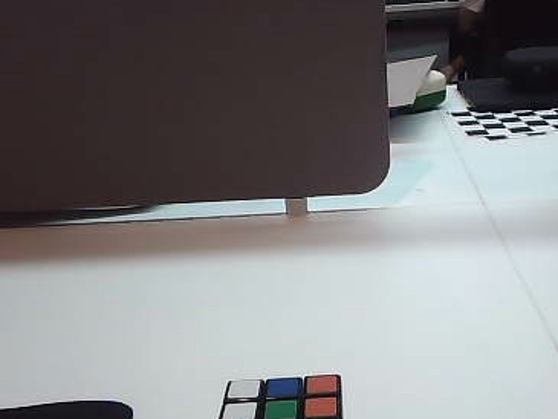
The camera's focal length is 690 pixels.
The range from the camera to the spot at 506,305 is 515 mm.
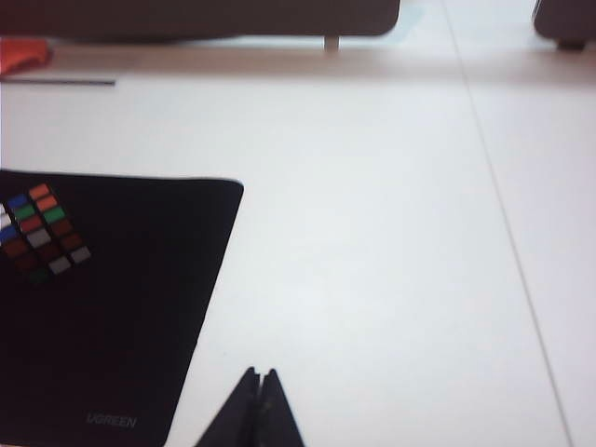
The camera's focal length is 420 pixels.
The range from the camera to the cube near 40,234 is 360 mm.
